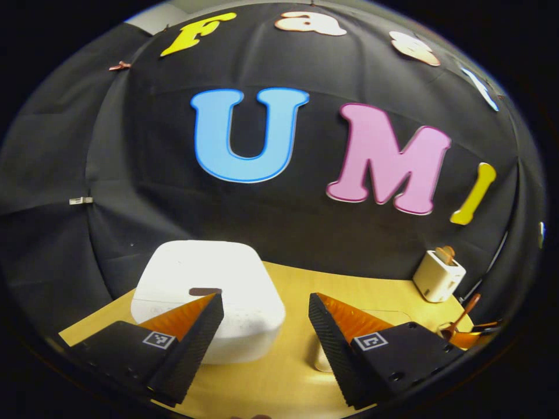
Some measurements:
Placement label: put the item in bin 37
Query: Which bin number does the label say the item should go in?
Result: Bin 37.
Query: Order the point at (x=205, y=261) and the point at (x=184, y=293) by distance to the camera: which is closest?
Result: the point at (x=184, y=293)
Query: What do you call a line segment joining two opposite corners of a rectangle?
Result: It is called a diagonal.
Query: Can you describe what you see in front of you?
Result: I see a light wooden table with a rounded white object and a small toaster-like item on it, colorful letters on a black cloth behind, and my gripper's two fingers in front.
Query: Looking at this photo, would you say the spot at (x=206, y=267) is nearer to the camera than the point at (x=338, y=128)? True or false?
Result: true
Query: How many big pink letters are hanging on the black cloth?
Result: There is one big pink letter.
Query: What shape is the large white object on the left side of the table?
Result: It is boxy with rounded corners.
